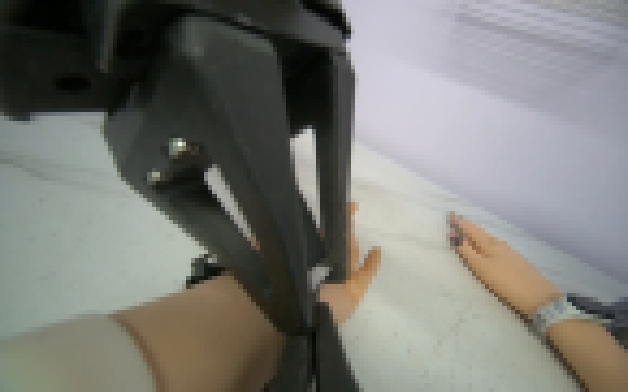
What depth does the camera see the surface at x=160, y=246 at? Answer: 17.9 centimeters.
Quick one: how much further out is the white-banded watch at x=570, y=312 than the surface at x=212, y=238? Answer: 13.5 centimeters.
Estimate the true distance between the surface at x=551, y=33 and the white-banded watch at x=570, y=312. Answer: 42.8 centimeters.
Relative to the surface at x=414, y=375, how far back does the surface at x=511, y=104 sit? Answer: 26.1 centimeters.
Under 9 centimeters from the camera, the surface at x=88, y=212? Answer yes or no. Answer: No.
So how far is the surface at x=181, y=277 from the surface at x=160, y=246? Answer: 3.4 centimeters.
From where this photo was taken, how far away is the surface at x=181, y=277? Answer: 16.5 centimeters.
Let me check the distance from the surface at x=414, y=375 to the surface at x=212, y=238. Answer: 18.4 centimeters.
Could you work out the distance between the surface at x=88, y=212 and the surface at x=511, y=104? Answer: 64.7 centimeters.
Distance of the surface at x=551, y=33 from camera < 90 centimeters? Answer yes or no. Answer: Yes.
